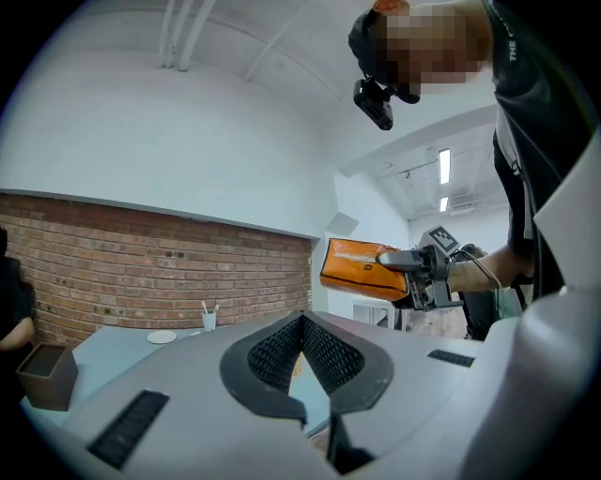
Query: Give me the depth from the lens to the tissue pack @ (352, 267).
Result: 22.7 centimetres
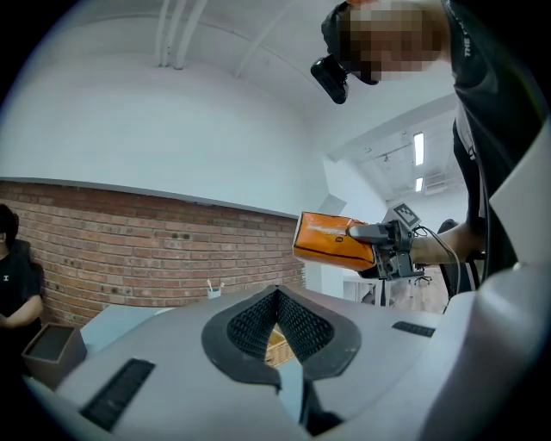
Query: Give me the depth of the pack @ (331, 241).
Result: 21.4 centimetres
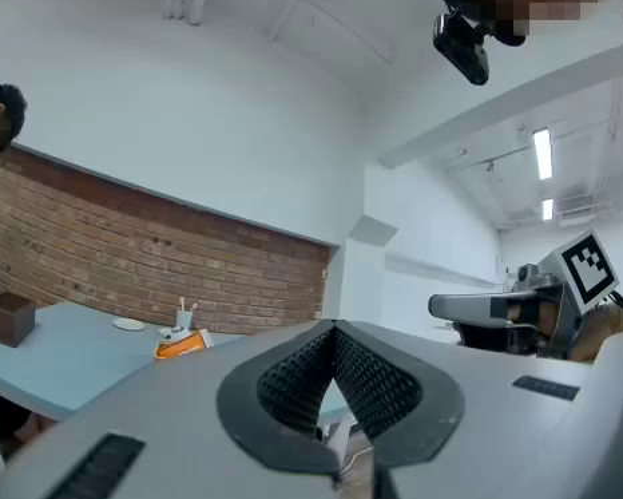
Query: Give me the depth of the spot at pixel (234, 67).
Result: 109.8 centimetres
